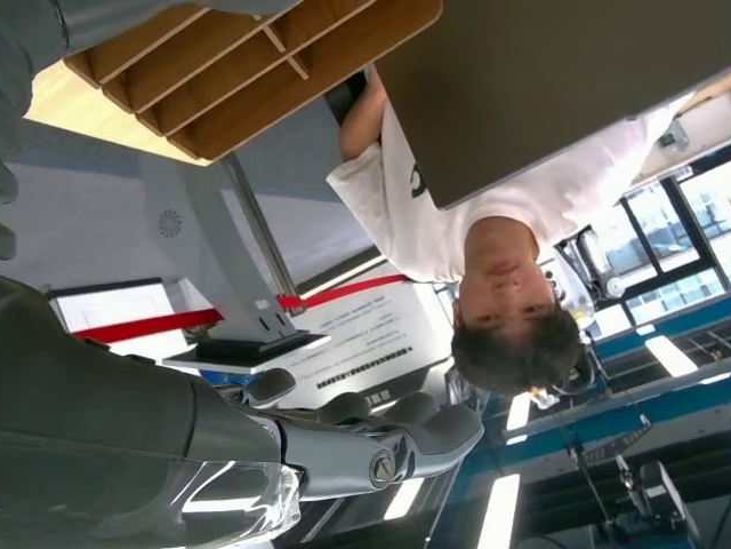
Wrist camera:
Q1. Need depth of the surface at column 171, row 72 from the camera. Tell me briefly.
A1. Maybe 0.31 metres.

Q2. Would you say the surface at column 199, row 46 sits under 0.22 metres away from the camera? Reply YES or NO.
A2. NO

Q3. Please report the distance between the lens and the surface at column 523, row 162. Tell me briefly.
A3. Close to 0.32 metres.

Q4. How far is the surface at column 351, row 58 from me, looking through this camera? Tell me briefly.
A4. Around 0.32 metres.

Q5. the depth at the surface at column 299, row 76? Tell me briefly.
A5. About 0.33 metres from the camera.

Q6. camera to the surface at column 347, row 45 distance pls
Tell me briefly.
A6. Depth: 0.32 metres.

Q7. Work out how far the surface at column 312, row 72 is from the camera's viewpoint. Tell me briefly.
A7. 0.33 metres or so.

